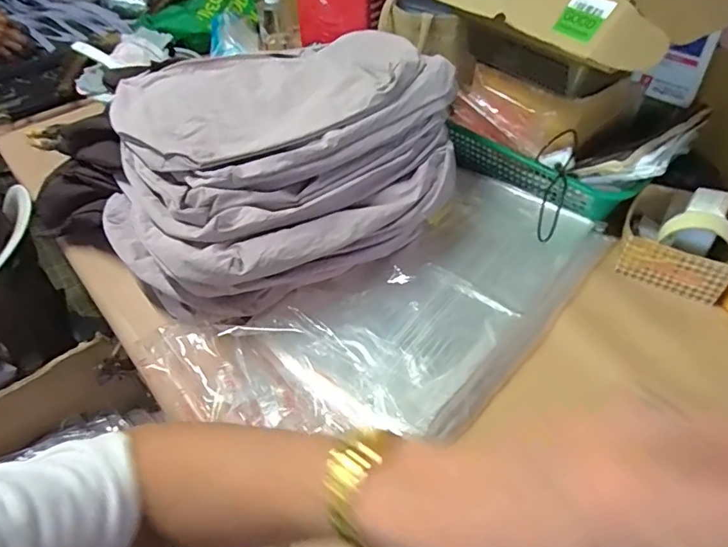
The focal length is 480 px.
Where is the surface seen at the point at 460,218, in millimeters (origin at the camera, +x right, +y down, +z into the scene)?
(140, -79, 699)

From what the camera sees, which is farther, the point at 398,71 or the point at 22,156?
the point at 22,156

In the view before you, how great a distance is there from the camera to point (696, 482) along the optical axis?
15.8cm

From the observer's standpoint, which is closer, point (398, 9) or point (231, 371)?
point (231, 371)

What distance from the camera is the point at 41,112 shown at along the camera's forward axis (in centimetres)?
114.4

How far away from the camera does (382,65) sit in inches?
27.03

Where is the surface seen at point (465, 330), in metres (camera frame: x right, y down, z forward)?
(0.115, 0.064, 0.547)

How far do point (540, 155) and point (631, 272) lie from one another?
21.7 centimetres

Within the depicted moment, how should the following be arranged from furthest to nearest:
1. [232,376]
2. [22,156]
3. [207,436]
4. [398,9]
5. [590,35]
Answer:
1. [22,156]
2. [398,9]
3. [590,35]
4. [232,376]
5. [207,436]

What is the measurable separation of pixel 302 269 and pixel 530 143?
0.417 meters

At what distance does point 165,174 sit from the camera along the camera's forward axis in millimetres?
541

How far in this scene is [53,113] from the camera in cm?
114.2

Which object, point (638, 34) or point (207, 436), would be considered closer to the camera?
point (207, 436)

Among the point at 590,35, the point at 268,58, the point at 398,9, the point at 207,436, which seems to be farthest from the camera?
the point at 398,9

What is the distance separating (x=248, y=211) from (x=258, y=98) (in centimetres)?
17.8

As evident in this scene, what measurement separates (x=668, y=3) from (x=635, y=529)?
587 mm

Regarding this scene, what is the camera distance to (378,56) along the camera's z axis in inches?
27.14

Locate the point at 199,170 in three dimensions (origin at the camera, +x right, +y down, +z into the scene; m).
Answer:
(-0.179, -0.112, 0.530)

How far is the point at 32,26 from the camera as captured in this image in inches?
54.50

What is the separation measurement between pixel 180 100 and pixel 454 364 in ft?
1.569

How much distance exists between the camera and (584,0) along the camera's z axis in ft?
1.787

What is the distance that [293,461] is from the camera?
0.802 ft

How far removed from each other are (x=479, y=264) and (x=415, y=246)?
0.098m
